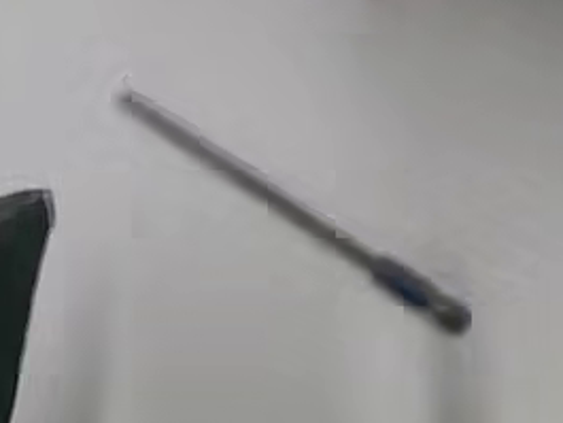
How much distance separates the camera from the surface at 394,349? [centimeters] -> 20.7 cm
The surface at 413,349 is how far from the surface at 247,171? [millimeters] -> 60 mm
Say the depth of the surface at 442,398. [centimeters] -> 20.6 cm
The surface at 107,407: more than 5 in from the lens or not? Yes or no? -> yes
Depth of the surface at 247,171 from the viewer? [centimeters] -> 20.8 cm
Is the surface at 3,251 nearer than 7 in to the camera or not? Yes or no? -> yes
